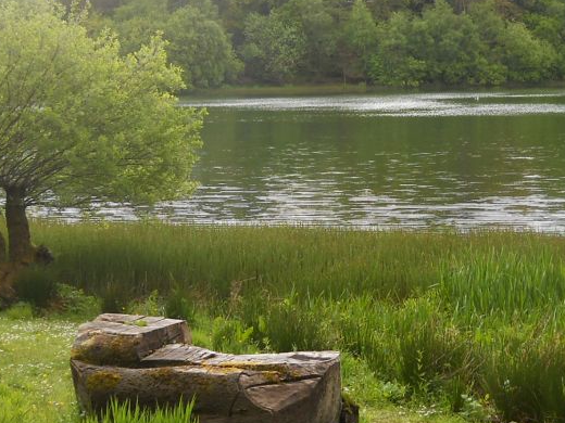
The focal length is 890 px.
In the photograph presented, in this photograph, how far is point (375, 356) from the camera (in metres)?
8.96

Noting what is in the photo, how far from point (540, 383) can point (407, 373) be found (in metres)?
1.53

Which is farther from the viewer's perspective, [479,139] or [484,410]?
[479,139]

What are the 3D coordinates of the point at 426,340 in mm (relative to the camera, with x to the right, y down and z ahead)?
(1389, 1244, 8557)

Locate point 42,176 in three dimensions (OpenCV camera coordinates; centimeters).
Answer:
(-404, -60, 1561)

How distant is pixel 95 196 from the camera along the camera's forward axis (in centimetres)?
1641

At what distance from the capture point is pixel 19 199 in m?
15.7

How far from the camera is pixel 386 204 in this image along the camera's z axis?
2872 cm

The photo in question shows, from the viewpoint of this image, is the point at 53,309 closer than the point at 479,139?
Yes

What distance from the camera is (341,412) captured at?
237 inches

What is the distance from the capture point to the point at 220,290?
14343mm

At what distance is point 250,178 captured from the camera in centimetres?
3589

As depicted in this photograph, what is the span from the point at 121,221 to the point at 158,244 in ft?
22.0

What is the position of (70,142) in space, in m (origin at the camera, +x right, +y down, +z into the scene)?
(-3.46, -1.13, 15.04)

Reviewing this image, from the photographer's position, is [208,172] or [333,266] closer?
[333,266]

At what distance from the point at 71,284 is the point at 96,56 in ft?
12.9

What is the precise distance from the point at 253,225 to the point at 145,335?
15978mm

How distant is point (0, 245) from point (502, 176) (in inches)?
913

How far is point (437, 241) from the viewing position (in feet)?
55.5

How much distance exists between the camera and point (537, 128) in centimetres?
5060

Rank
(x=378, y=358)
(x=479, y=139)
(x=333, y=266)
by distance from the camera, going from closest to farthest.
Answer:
(x=378, y=358) → (x=333, y=266) → (x=479, y=139)

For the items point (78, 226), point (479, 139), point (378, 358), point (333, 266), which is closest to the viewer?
point (378, 358)

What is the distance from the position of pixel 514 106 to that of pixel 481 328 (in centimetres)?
5914
